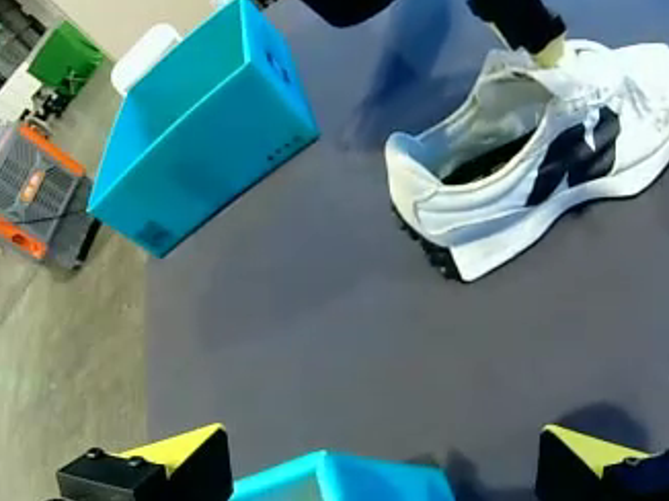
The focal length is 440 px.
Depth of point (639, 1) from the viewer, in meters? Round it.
Around 0.37 m.
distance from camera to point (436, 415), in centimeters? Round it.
29 cm from the camera.
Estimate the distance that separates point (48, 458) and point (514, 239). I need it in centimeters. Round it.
It comes to 300 cm.
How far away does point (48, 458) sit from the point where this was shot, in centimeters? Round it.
I'd say 210 cm.
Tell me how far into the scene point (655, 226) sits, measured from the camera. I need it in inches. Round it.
Around 10 in.
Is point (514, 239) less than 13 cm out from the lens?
No.
